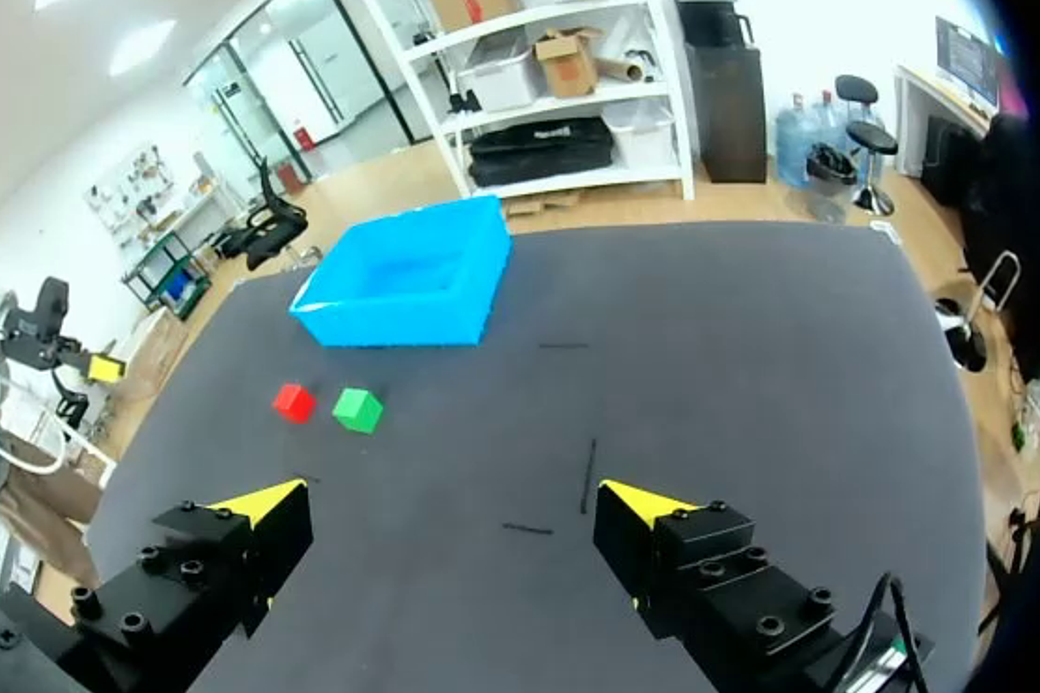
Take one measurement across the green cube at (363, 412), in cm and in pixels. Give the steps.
Actual span ≈ 4.7 cm
Opposite edges: (337, 399), (380, 421)
Apparent span = √((380 - 337)² + (421 - 399)²) = 48 px
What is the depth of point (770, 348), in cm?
25.4
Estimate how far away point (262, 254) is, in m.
1.986
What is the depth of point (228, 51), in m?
2.723
